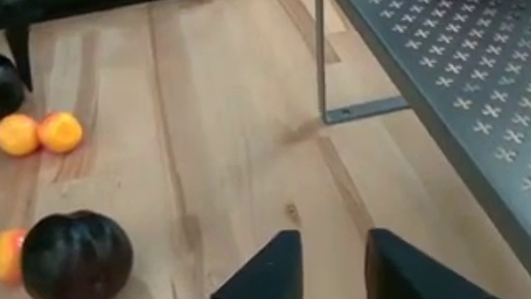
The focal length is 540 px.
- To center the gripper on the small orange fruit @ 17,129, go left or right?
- Looks like left.
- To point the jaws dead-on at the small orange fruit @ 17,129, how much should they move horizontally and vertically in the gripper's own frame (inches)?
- It's 8.9 inches to the left and 2.4 inches down.
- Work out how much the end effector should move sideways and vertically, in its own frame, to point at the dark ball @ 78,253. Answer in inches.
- The in-plane displacement from the gripper axis to the dark ball @ 78,253 amounts to 4.9 inches to the left and 3.4 inches down.
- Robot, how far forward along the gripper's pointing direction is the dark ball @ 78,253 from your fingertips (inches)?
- Roughly 6.1 inches ahead of the tips.
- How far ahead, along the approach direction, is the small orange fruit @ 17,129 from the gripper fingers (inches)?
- Approx. 11.9 inches.
